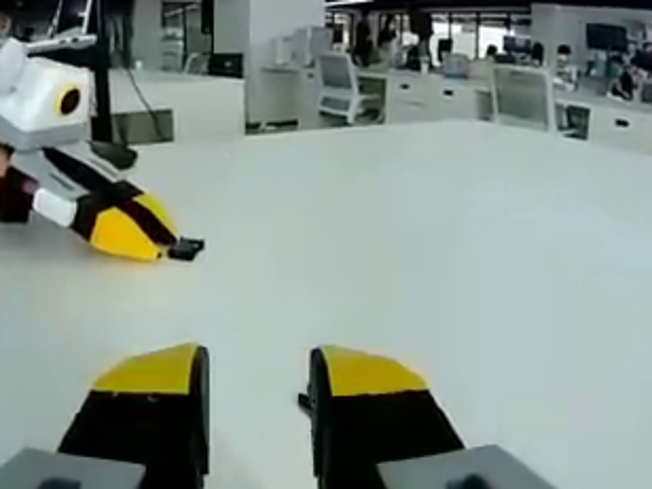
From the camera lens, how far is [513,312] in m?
0.27

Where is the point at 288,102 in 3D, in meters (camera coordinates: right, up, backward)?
(-0.403, 1.586, -4.827)

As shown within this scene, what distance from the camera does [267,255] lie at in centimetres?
33.9

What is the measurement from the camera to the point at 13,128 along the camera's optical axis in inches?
10.42

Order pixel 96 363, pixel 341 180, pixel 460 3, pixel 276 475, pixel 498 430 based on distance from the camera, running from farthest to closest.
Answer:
pixel 460 3 > pixel 341 180 > pixel 96 363 > pixel 498 430 > pixel 276 475

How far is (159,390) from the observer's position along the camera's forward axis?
3.35 inches

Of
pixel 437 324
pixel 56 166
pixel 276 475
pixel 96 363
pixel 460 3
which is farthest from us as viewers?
pixel 460 3

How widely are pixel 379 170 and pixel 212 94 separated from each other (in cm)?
181.1

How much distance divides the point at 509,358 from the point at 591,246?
0.20 metres

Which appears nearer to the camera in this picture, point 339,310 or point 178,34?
point 339,310

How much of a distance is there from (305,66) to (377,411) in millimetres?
4403

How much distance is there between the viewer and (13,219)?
30.6 centimetres

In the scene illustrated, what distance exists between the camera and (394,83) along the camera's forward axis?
10.144 ft

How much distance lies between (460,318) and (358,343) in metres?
0.07

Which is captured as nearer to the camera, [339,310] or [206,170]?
[339,310]

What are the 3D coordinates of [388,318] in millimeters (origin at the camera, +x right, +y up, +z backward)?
(38, -45, -265)

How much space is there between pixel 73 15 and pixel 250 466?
94.9cm

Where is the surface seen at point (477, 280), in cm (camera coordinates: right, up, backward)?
(10.8, -2.9, -30.9)

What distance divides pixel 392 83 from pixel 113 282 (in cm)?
313.5

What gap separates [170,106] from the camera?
2.06m

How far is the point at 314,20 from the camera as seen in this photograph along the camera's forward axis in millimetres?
4730

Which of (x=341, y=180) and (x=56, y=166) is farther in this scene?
(x=341, y=180)

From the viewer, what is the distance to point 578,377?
0.670ft
